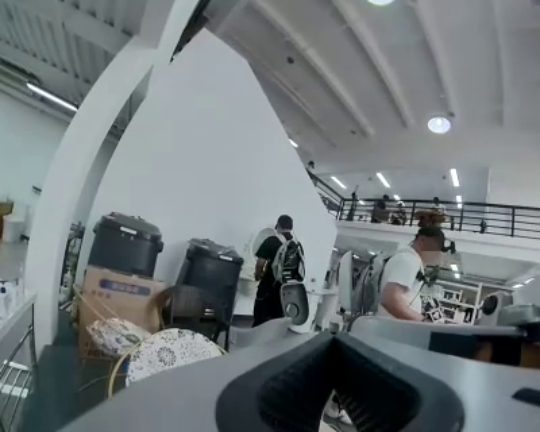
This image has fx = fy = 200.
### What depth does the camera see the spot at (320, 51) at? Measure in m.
4.513 metres

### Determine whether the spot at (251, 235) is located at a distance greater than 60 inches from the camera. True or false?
True

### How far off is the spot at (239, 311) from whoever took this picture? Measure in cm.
265.4 centimetres

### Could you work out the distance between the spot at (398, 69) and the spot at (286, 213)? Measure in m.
4.737 metres

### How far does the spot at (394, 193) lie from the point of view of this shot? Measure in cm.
736.8 centimetres

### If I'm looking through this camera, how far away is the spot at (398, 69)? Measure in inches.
155.0 inches

